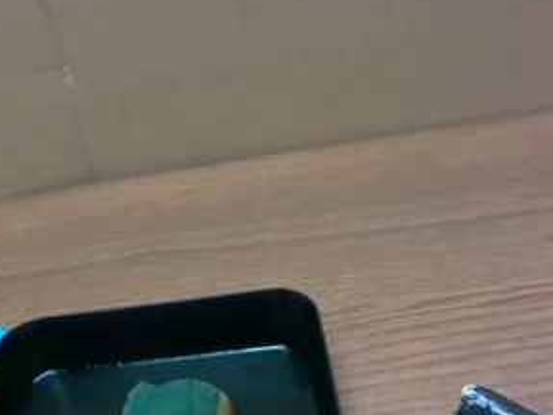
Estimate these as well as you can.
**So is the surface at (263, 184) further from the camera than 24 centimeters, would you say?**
yep

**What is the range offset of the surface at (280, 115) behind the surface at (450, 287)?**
19.7 centimeters

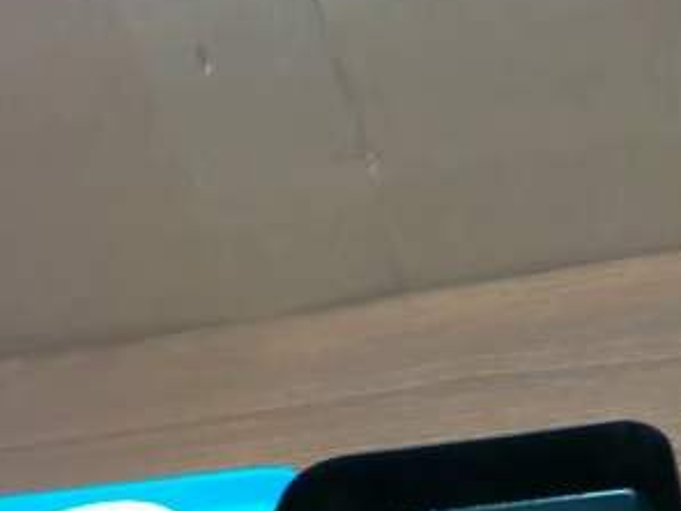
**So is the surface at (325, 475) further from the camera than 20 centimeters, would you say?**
yep

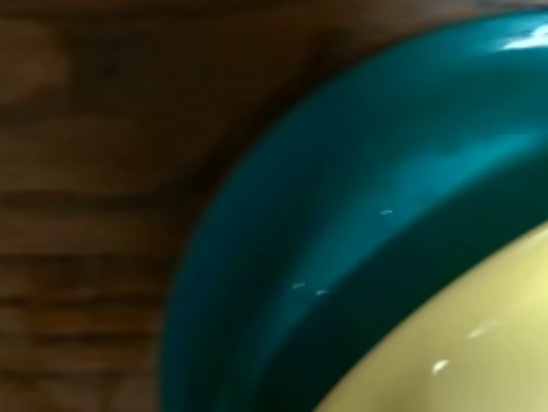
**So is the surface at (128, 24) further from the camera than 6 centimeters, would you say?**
yep

